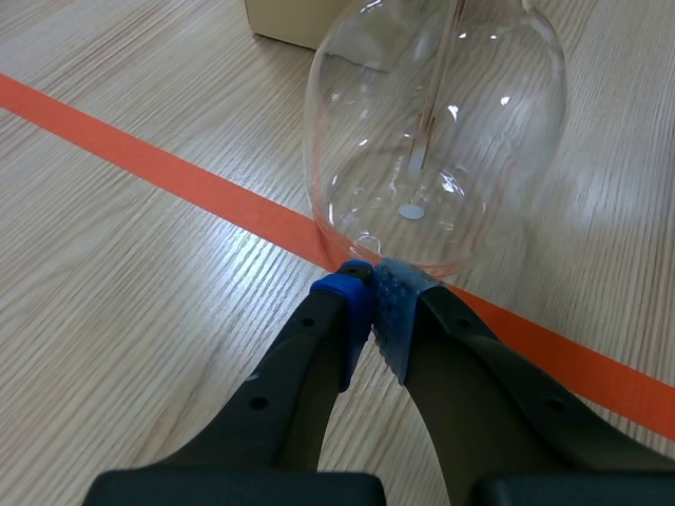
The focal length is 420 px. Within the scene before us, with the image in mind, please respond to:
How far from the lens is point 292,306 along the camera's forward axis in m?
0.175

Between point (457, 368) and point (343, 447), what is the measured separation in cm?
8.0

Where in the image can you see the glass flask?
(359, 137)

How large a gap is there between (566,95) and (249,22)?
7.85 inches

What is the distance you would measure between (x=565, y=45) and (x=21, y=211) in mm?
327

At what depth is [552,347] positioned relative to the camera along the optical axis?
16.6cm

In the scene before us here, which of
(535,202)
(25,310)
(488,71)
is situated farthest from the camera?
(488,71)

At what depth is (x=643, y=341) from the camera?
167 mm

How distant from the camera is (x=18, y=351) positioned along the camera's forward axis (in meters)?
0.166

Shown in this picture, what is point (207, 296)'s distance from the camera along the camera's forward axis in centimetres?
17.8

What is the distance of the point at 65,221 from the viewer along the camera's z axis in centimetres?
19.7

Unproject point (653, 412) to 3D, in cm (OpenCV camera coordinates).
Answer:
(11.7, 5.7, 15.3)

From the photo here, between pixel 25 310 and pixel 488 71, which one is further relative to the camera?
pixel 488 71

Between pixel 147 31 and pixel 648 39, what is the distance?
0.327 meters

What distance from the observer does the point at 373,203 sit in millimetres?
199

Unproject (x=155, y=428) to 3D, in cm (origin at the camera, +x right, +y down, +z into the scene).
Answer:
(-6.8, 6.2, 15.2)

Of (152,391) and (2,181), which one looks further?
(2,181)

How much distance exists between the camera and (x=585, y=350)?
0.165 meters
